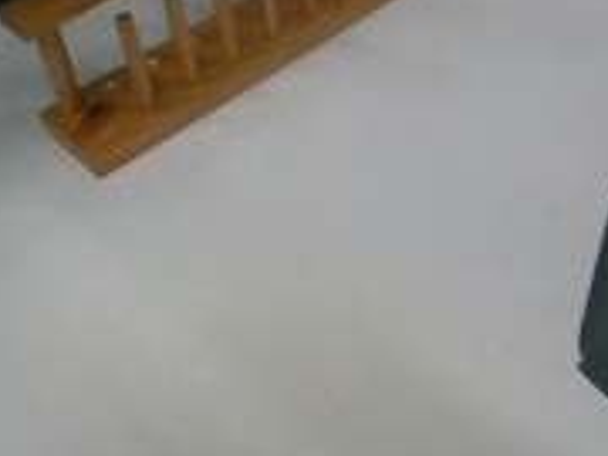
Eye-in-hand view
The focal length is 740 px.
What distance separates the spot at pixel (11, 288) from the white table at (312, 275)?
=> 5.5 inches
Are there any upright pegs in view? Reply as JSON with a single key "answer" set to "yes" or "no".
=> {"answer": "yes"}
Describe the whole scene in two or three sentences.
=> A wooden rack with a row of upright pegs sits at the upper left on a pale, mostly empty surface. Part of a dark object shows at the right edge. The image is slightly blurry, and the rack is cut off by the top of the frame.
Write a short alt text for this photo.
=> A wooden rack with upright pegs on a mostly bare, pale surface, with a dark object partly visible at the right edge.
